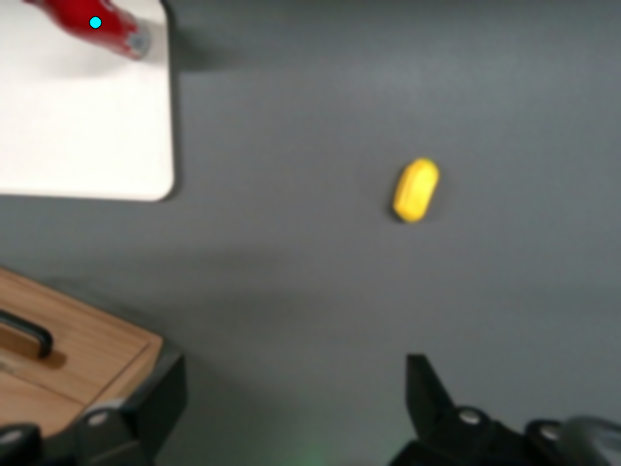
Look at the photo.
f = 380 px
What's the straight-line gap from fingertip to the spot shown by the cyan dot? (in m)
0.410

